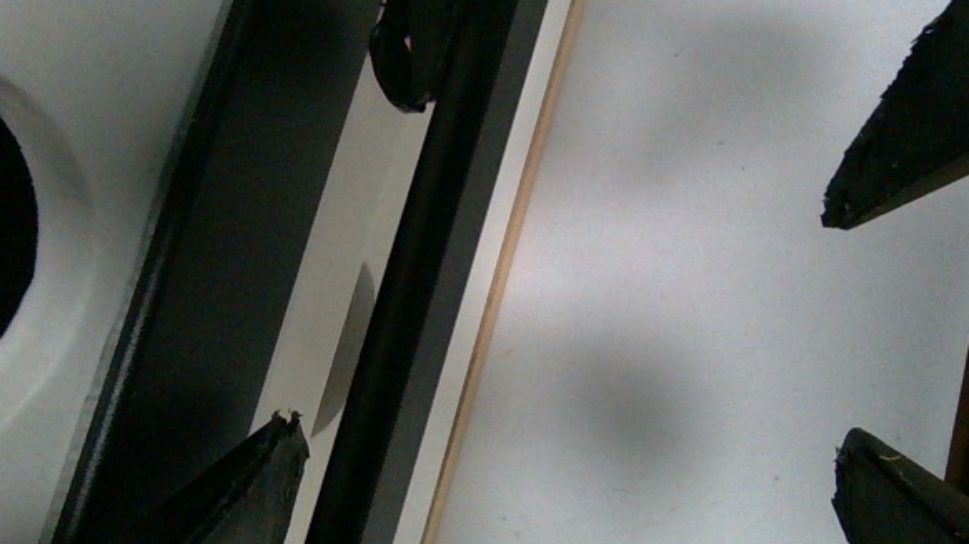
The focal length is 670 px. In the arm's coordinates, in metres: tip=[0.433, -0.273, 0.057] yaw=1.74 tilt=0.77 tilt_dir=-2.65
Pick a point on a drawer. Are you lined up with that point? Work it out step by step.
Drawer: pixel (102, 24)
Where the gripper would land if lowered straight down: (630, 419)
Gap right in the picture ≈ -0.041 m
Gap up in the picture ≈ 0.041 m
Picture right, in the arm's axes = (cos(yaw), sin(yaw)) = (cos(1.74), sin(1.74)) = (-0.168, 0.986)
Picture up, in the arm's axes = (-sin(yaw), cos(yaw)) = (-0.986, -0.168)
Move = gap right * picture right + gap up * picture up = -0.041 * (-0.168, 0.986) + 0.041 * (-0.986, -0.168) = (-0.034, -0.047) m
New position = tip + move = (0.433, -0.273) + (-0.034, -0.047) = (0.399, -0.320) m
Length of the move = sqrt((-0.034)^2 + (-0.047)^2) = 0.058 m
Lined up (within 0.02 m)? 0.058 >= 0.02, so no
